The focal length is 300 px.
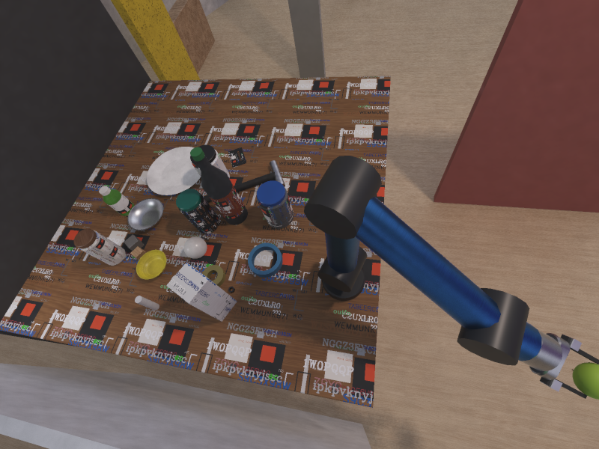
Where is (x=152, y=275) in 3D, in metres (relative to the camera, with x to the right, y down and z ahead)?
(-0.451, 0.155, 0.918)

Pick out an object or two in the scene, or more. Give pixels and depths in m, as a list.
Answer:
- jar (99,247): 0.870 m
- ball (195,247): 0.877 m

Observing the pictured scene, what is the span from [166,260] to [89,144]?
0.64 metres

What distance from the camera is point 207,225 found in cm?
92.3

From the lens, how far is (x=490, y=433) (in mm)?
1231

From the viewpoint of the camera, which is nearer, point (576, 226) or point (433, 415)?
point (433, 415)

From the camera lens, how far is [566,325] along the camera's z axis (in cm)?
137.8

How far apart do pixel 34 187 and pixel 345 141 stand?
3.459 feet

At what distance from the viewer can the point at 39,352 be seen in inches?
66.57

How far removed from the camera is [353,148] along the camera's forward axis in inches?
41.34

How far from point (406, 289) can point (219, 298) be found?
1122 millimetres

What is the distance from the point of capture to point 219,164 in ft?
3.22

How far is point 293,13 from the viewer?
2.01 m

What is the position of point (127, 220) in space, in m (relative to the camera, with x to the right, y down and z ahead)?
(-0.577, -0.014, 1.003)

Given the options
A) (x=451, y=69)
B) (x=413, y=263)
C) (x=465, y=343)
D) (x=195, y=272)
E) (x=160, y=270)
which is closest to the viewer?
(x=413, y=263)

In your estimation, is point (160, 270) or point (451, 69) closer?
point (160, 270)

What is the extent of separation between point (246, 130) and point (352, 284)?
30.49 inches

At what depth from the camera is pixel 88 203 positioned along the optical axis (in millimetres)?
1108
